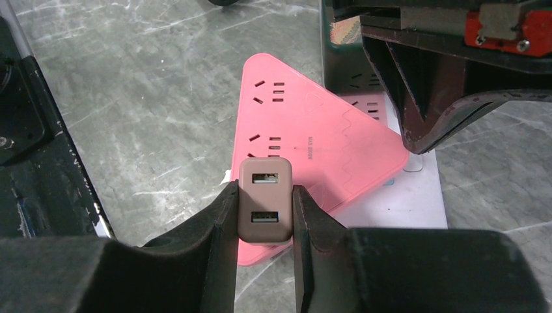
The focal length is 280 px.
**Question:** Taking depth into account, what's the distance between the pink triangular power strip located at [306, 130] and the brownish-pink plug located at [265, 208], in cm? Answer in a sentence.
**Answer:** Taking depth into account, the pink triangular power strip located at [306, 130] and the brownish-pink plug located at [265, 208] are 7.7 centimetres apart.

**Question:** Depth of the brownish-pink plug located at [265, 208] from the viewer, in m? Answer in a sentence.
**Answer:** The brownish-pink plug located at [265, 208] appears at a camera distance of 0.129 metres.

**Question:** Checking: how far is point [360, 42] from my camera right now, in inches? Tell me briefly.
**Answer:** Looking through the camera, point [360, 42] is about 7.2 inches away.

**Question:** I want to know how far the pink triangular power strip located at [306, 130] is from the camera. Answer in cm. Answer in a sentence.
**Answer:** From where the picture was taken, the pink triangular power strip located at [306, 130] is about 19.0 centimetres away.

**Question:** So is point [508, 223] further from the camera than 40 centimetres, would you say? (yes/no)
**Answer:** no

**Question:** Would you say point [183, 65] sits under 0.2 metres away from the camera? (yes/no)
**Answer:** no

